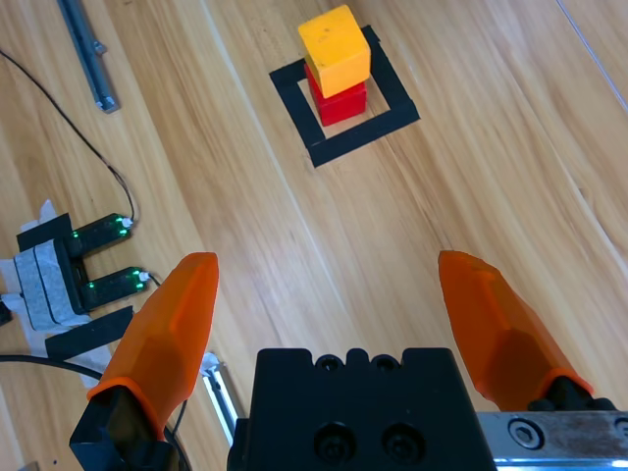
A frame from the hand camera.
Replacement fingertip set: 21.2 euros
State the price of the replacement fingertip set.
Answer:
21.2 euros
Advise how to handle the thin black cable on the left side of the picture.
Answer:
Move it gently and avoid tugging on its connector.
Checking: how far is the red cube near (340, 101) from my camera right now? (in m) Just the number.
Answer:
0.309
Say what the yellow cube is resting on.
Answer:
A red cube
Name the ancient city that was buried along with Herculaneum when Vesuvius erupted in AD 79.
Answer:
Pompeii
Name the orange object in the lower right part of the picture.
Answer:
A gripper finger
